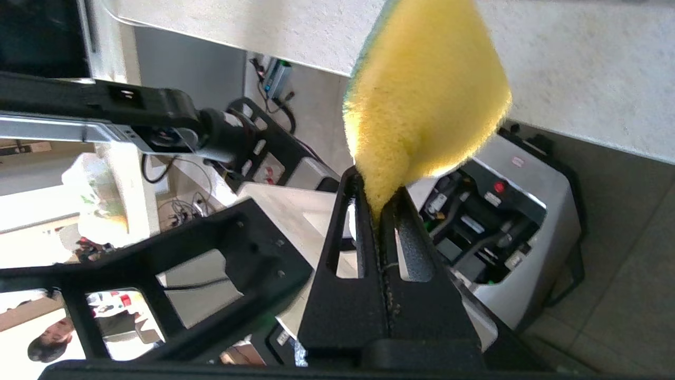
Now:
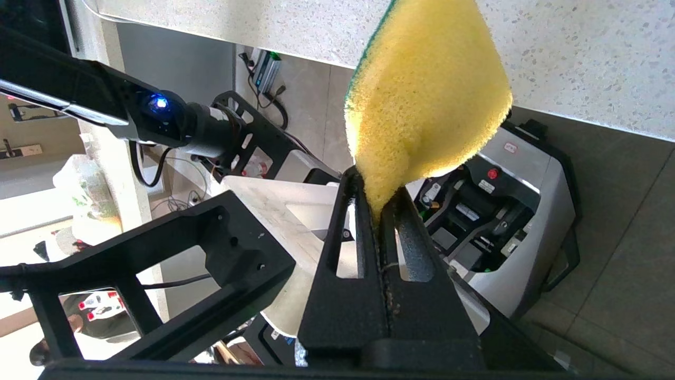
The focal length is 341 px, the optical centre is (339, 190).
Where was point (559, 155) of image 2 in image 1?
[566, 170]
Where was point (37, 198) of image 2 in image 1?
[43, 194]
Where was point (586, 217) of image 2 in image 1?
[591, 233]
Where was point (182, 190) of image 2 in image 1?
[187, 191]
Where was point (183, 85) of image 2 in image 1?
[195, 86]
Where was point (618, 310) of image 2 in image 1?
[622, 328]
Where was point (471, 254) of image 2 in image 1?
[475, 266]
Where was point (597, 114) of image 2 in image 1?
[610, 136]
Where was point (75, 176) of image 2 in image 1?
[84, 174]
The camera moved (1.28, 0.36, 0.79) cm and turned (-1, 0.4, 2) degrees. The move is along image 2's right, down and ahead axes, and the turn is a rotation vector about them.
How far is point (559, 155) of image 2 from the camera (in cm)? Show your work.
In image 1: (566, 170)
Lens distortion: small
Corrected for the turn = (566, 170) rotated by (1, -0.4, -2) degrees = (562, 156)
Disparity in x = 562 - 559 = 3 px, too small to triangulate
Depth by eye ~ 82.6 cm
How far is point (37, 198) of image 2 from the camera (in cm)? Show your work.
In image 1: (43, 194)
Lens distortion: small
Corrected for the turn = (43, 194) rotated by (1, -0.4, -2) degrees = (39, 198)
Disparity in x = 39 - 37 = 2 px, too small to triangulate
Depth by eye ~ 254.4 cm
